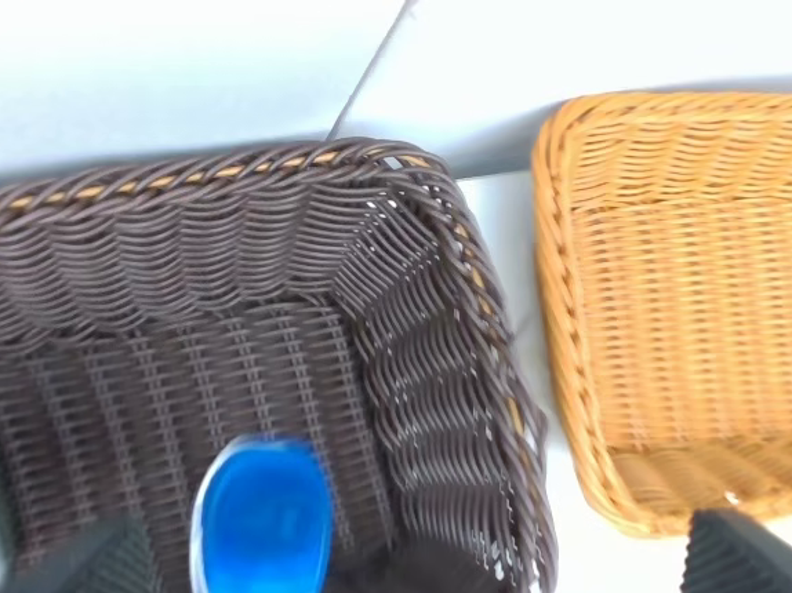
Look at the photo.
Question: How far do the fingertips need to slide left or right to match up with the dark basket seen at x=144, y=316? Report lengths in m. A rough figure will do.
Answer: Left by 0.11 m.

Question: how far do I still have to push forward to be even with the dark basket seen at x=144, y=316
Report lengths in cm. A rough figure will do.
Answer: Around 23 cm.

